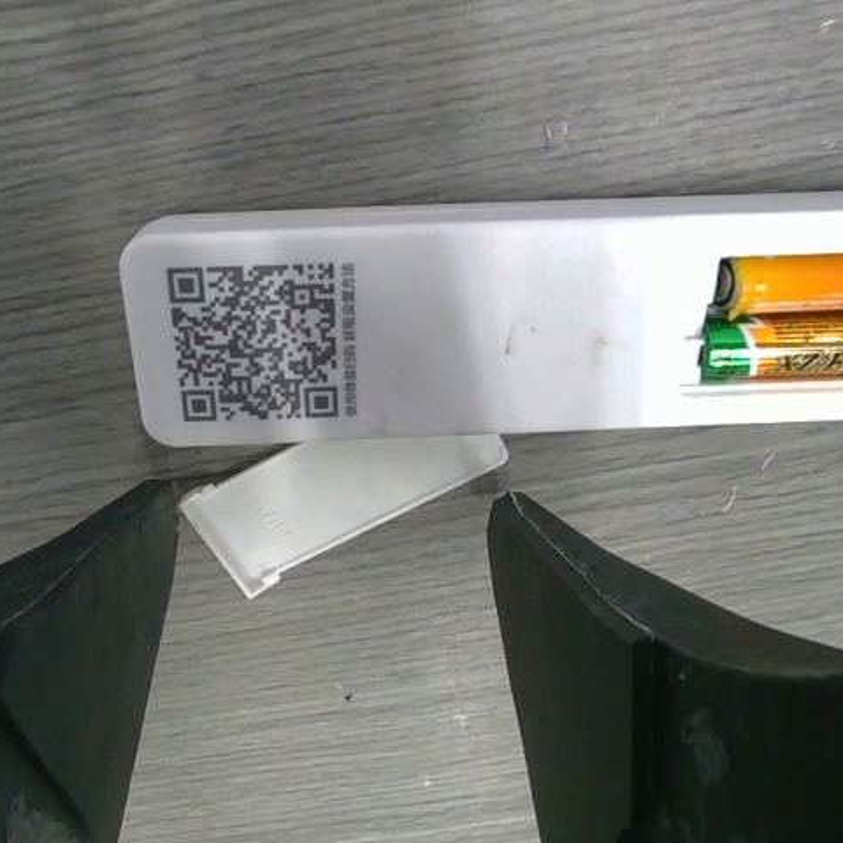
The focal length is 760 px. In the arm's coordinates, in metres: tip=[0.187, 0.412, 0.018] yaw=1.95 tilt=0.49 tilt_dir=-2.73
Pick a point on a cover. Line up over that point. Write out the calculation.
Cover: pixel (343, 501)
Spot straight below the gripper: (332, 496)
Error right in the image ≈ 0.002 m
Error up in the image ≈ -0.002 m
Image right, in the arm's axes = (cos(yaw), sin(yaw)) = (cos(1.95), sin(1.95)) = (-0.370, 0.929)
Image up, in the arm's axes = (-sin(yaw), cos(yaw)) = (-0.929, -0.370)
Move = error right × image right + error up × image up = 0.002 × (-0.370, 0.929) + (-0.002) × (-0.929, -0.370) = (0.001, 0.003) m
Target = tip + move = (0.187, 0.412) + (0.001, 0.003) = (0.188, 0.415) m
Length of the move = √(0.001² + 0.003²) = 0.003 m
Lined up already (within 0.02 m)? 0.003 < 0.02, so yes
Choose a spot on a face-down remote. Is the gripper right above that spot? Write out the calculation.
Face-down remote: pixel (441, 318)
Spot straight below the gripper: (332, 496)
Error right in the image ≈ 0.018 m
Error up in the image ≈ 0.042 m
Image right, in the arm's axes = (cos(yaw), sin(yaw)) = (cos(1.95), sin(1.95)) = (-0.370, 0.929)
Image up, in the arm's axes = (-sin(yaw), cos(yaw)) = (-0.929, -0.370)
Move = error right × image right + error up × image up = 0.018 × (-0.370, 0.929) + 0.042 × (-0.929, -0.370) = (-0.046, 0.001) m
Target = tip + move = (0.187, 0.412) + (-0.046, 0.001) = (0.141, 0.413) m
Length of the move = √((-0.046)² + 0.001²) = 0.046 m
Lined up (within 0.02 m)? 0.046 ≥ 0.02, so no
